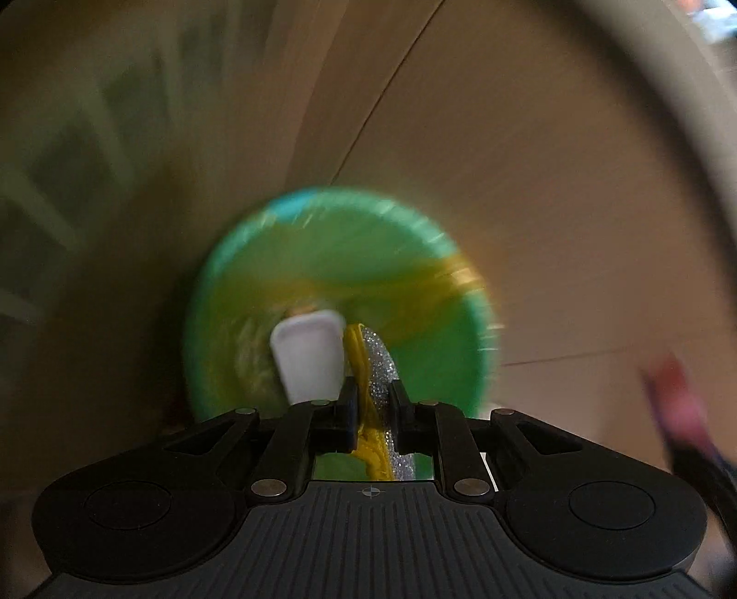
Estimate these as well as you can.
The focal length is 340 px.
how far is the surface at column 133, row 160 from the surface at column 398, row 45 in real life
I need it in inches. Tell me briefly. Approximately 7.4 inches.
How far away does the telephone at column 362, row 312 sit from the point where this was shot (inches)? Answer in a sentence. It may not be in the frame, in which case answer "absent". absent
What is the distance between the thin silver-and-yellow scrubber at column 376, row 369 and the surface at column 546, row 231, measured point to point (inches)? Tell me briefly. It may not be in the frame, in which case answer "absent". About 9.6 inches, straight-line.
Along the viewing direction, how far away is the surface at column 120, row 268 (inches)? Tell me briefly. Approximately 6.5 inches.
